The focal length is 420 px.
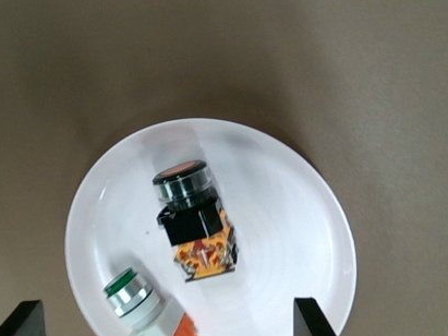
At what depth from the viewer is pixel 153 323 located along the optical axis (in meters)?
0.267

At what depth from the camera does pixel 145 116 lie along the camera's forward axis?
27.1 centimetres

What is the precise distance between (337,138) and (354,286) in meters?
0.088

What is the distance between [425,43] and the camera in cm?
23.8

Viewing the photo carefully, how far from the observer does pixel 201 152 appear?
0.867 ft

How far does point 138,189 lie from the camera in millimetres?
277

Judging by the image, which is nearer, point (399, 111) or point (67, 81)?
point (399, 111)

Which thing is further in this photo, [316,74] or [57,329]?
[57,329]

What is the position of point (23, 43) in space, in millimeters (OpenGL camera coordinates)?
(-135, 84, -273)

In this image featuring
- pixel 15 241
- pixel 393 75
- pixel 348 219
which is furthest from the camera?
pixel 15 241

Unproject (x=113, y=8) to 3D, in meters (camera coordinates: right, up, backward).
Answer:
(-0.070, 0.101, -0.259)

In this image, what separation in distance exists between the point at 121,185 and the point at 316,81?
0.140 meters

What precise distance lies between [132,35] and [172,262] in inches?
5.95

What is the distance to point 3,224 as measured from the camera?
30.4 centimetres

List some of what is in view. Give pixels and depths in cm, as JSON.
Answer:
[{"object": "orange switch", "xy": [194, 221], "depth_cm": 24.8}, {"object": "small white plate", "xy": [291, 249], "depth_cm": 27.0}]

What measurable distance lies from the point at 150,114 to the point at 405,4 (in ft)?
0.528

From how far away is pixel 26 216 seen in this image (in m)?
0.299

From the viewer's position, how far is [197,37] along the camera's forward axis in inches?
10.06
